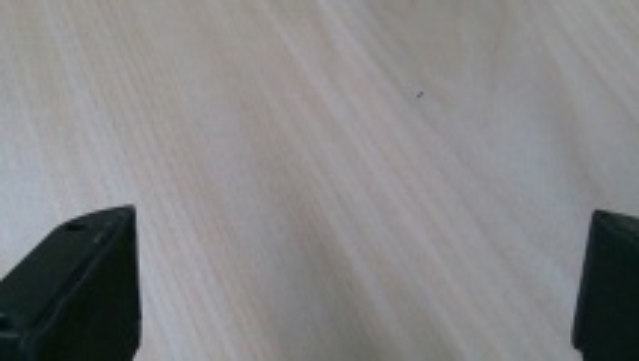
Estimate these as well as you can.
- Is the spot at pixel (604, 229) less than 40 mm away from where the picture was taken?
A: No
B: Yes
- A
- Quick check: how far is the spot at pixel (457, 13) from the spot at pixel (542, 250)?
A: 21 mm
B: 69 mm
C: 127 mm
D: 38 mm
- B
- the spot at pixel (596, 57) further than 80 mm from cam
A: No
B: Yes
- B
